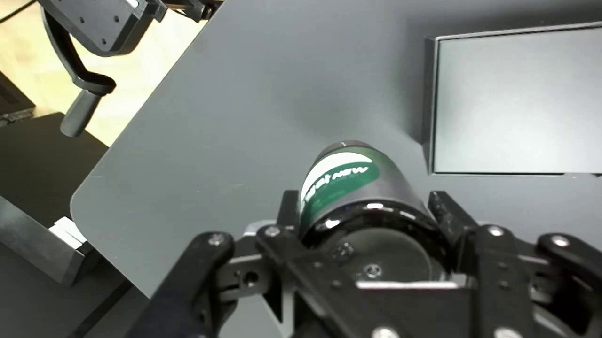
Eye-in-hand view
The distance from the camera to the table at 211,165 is 404 millimeters.
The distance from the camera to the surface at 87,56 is 1236 millimeters.
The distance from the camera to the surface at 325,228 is 137 millimeters.
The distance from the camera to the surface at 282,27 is 327 millimeters.
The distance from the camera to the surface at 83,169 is 1241 millimeters.
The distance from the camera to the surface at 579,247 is 111 millimeters.
